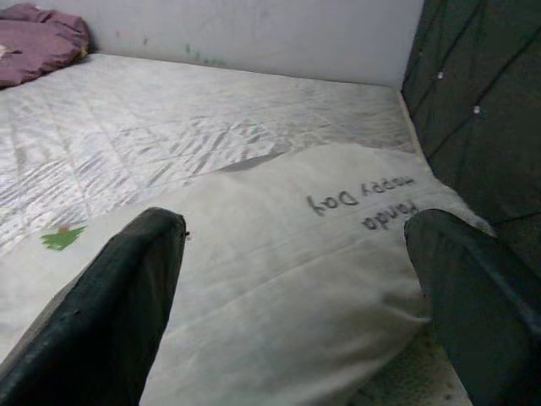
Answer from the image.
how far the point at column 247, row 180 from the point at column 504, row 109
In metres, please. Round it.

approx 0.38 m

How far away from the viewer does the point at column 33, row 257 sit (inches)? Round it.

Somewhere near 13 in.

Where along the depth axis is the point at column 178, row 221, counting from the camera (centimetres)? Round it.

It's roughly 10 cm from the lens.

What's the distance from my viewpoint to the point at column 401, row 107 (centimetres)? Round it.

The point at column 401, row 107 sits about 104 cm away.

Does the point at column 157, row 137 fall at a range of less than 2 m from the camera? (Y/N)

Y

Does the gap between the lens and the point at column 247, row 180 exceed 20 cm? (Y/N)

Y

